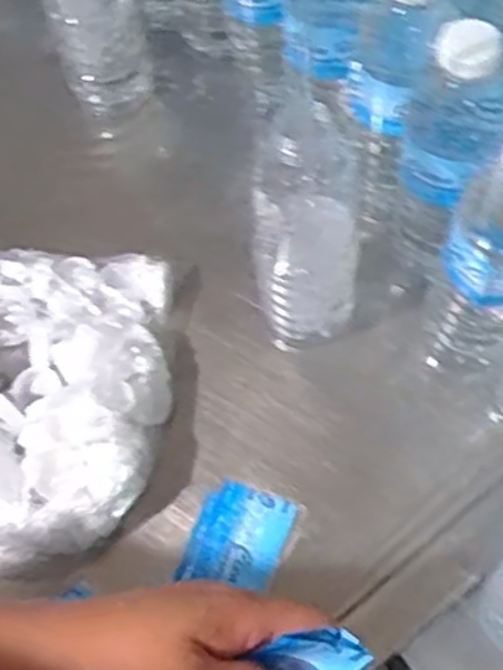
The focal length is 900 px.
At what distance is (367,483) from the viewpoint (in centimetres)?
57.3

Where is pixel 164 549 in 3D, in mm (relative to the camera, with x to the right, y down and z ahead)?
(-54, 134, 573)

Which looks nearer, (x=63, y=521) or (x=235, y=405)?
(x=63, y=521)

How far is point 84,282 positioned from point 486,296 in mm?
273

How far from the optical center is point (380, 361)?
61.6 cm

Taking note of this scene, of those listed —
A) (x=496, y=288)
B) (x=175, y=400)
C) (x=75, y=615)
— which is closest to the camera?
(x=75, y=615)

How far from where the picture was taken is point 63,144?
0.720 meters

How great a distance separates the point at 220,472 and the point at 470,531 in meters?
0.158

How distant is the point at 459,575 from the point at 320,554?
0.083 m

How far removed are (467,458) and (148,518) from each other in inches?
8.07

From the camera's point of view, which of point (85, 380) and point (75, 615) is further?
point (85, 380)

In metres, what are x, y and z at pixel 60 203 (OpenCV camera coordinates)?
(-0.158, -0.110, 0.746)

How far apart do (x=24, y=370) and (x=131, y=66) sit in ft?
0.805

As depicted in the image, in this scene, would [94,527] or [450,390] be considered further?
[450,390]

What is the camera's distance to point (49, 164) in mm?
735

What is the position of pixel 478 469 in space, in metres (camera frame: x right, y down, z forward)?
(0.144, 0.085, 0.572)

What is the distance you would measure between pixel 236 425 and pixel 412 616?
6.36 inches

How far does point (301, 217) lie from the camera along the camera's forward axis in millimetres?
527

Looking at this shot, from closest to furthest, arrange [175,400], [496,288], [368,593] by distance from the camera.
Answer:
[496,288], [368,593], [175,400]

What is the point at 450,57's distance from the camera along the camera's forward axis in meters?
0.449

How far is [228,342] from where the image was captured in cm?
62.2

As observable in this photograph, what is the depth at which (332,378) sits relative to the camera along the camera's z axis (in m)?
0.615

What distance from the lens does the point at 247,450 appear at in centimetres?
59.0
